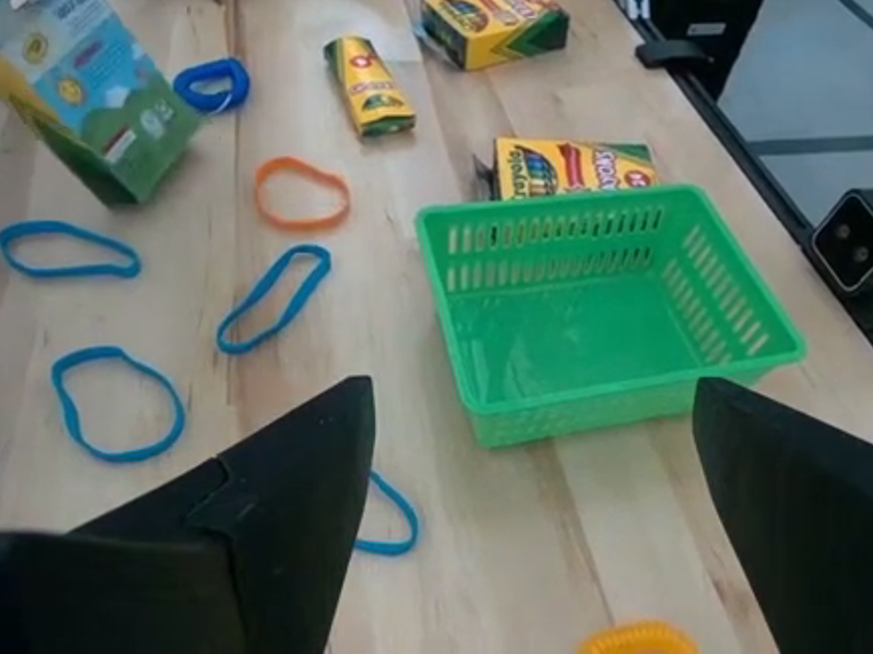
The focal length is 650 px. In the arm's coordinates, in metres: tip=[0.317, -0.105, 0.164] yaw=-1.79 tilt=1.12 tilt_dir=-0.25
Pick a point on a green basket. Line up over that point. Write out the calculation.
Green basket: at (607, 313)
Where the gripper would land: below the image
Error right in the image ~ 0.066 m
Error up in the image ~ 0.177 m
Image right, in the arm's axes = (cos(yaw), sin(yaw)) = (cos(-1.79), sin(-1.79)) = (-0.217, -0.976)
Image up, in the arm's axes = (-sin(yaw), cos(yaw)) = (0.976, -0.217)
Move = error right * image right + error up * image up = 0.066 * (-0.217, -0.976) + 0.177 * (0.976, -0.217) = (0.158, -0.103) m
Goal = tip + move = (0.317, -0.105) + (0.158, -0.103) = (0.475, -0.208) m
Length of the move = sqrt(0.158**2 + (-0.103)**2) = 0.189 m
Lined up before moving (within 0.02 m)? 0.189 >= 0.02, so no
